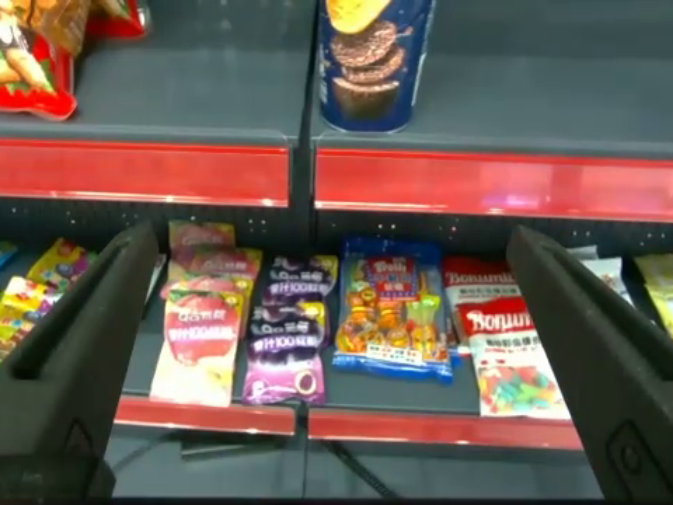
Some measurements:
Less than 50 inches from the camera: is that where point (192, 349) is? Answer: Yep
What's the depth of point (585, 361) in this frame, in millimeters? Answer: Around 99 millimeters
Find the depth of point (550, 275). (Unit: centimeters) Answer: Around 11 centimeters
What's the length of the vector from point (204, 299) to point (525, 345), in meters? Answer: Around 0.46 meters
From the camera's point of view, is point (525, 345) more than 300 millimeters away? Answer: Yep
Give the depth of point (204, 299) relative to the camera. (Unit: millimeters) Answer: Around 664 millimeters
